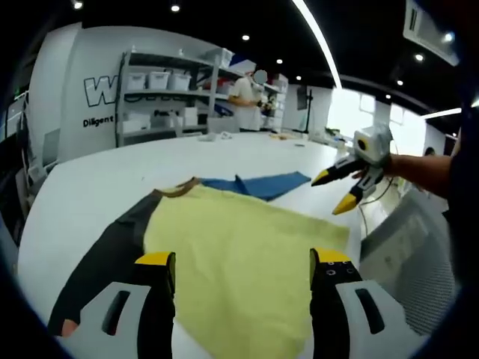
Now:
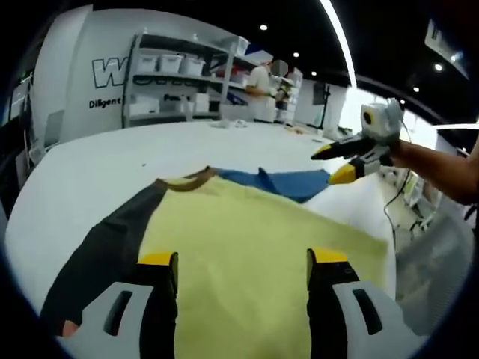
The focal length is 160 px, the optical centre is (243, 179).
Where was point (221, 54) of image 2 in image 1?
[206, 68]
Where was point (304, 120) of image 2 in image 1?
[289, 125]
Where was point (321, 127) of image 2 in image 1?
[306, 131]
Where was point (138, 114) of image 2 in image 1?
[131, 131]
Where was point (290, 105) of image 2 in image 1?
[278, 111]
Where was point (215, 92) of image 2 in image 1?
[203, 104]
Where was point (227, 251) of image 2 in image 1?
[204, 234]
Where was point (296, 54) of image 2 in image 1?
[279, 61]
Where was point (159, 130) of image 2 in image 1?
[152, 148]
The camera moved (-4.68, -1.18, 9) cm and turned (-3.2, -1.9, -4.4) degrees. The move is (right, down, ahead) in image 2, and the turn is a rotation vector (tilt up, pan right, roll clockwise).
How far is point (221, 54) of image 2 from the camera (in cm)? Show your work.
Same point in image 1: (206, 68)
Lens distortion: too large to triangulate
Estimated depth ≈ 211.7 cm
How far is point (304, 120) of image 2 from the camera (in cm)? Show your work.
Same point in image 1: (289, 125)
Lens distortion: too large to triangulate
Estimated depth ≈ 500.5 cm
